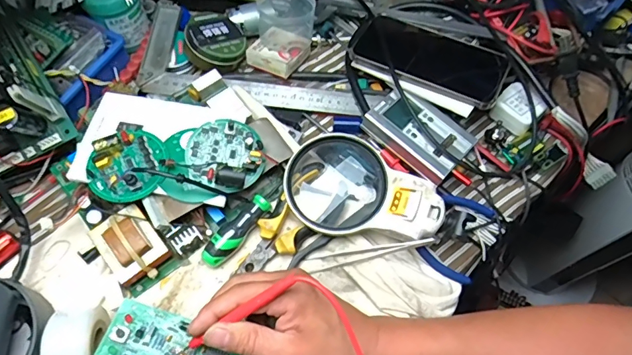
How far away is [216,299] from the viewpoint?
342 millimetres

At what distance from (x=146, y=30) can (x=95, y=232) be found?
25.8 cm

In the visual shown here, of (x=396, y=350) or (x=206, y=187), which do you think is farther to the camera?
(x=206, y=187)

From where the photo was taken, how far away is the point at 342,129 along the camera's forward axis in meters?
0.51

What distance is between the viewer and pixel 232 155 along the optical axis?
432 millimetres

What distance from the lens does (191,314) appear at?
0.42 metres

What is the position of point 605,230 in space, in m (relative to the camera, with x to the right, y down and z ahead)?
(0.494, 0.091, 0.766)

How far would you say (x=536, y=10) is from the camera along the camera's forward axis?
522 millimetres

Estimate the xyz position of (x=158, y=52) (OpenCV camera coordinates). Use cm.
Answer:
(-17.4, -13.8, 51.5)

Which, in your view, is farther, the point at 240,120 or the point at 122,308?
the point at 240,120

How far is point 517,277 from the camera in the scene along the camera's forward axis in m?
1.06

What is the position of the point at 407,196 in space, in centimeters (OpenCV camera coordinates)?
(8.2, 1.7, 41.0)

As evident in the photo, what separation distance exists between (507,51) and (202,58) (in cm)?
33.0

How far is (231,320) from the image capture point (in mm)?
333

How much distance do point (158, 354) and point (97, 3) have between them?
35.9 cm

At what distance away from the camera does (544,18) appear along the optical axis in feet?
1.70

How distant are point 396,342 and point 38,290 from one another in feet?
1.05

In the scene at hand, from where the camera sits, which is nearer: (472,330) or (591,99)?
(472,330)

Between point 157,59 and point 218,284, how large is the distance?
0.26m

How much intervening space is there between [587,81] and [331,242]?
38.6 cm

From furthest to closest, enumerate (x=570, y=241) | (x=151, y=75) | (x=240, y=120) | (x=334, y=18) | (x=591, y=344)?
(x=570, y=241) → (x=334, y=18) → (x=151, y=75) → (x=240, y=120) → (x=591, y=344)

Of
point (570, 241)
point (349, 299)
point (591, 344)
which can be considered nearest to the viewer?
point (591, 344)

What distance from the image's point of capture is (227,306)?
0.34 meters
